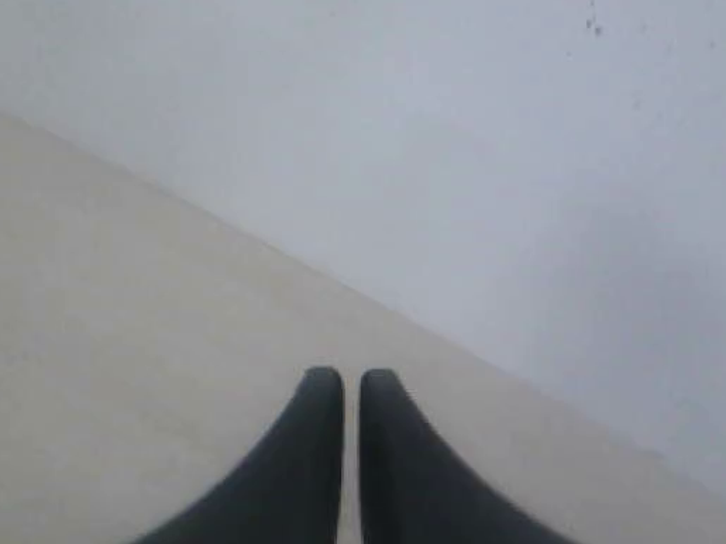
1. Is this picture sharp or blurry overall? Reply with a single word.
Blurry
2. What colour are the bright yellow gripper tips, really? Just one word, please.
Black
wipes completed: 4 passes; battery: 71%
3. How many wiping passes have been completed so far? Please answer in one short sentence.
4 passes have been completed.
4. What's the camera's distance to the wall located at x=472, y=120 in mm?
632 millimeters.
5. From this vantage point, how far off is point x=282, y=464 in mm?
88 millimeters.
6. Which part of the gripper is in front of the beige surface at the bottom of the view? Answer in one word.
Fingers
